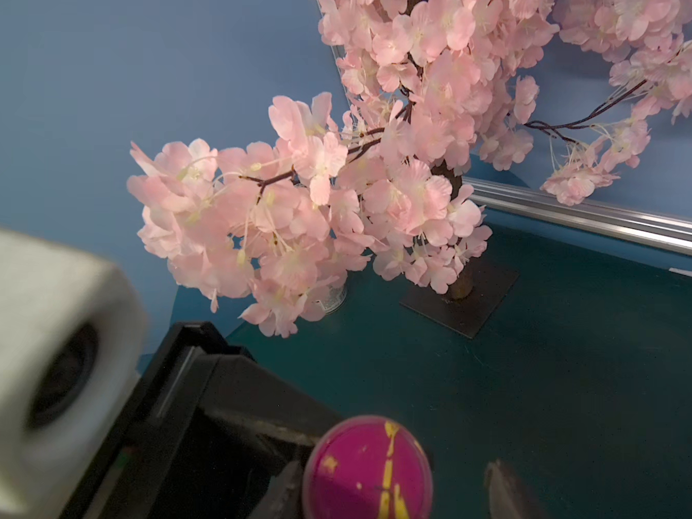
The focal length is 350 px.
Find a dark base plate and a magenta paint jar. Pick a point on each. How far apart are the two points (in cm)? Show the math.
Dark base plate: at (464, 315), depth ≈ 53.2 cm
Magenta paint jar: at (368, 472), depth ≈ 8.6 cm
Difference across the image ≈ 11.8 cm
Depth difference = 53.2 - 8.6 = 44.6 cm
Straight-line distance = √(difference across the image² + depth difference²) = √(11.8² + 44.6²) = 46.1 cm
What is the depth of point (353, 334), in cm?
56.9
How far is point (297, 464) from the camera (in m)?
0.093
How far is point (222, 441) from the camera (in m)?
0.119
